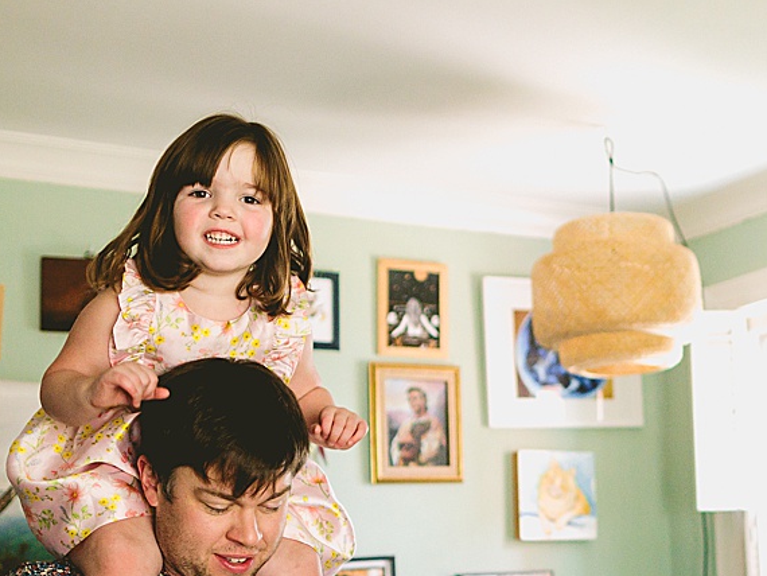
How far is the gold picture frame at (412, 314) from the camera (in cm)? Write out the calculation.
Opposite edges: (412, 260), (412, 357)
True size ~ 35.7 cm
Size in pixels = 357 - 260 = 97 px
Focal length ~ 1240 px
Depth = focal length * true size / size in pixels = 1240 * 35.7 / 97 = 456.4 cm
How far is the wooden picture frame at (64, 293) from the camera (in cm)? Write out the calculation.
Opposite edges: (66, 257), (66, 331)
True size ~ 23.4 cm
Size in pixels = 331 - 257 = 74 px
Depth = focal length * true size / size in pixels = 1240 * 23.4 / 74 = 392.1 cm
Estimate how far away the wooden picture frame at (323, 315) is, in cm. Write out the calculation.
Opposite edges: (324, 270), (326, 349)
True size ~ 27.9 cm
Size in pixels = sqrt((326 - 324)**2 + (349 - 270)**2) = 79 px
Depth = focal length * true size / size in pixels = 1240 * 27.9 / 79 = 437.9 cm
